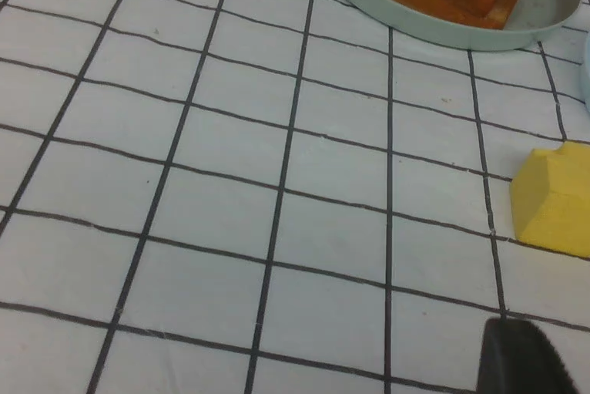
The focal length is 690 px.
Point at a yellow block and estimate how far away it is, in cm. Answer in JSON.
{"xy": [567, 197], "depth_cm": 29.4}
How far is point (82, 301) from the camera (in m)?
0.240
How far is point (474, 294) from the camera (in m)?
0.290
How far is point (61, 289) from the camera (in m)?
0.241
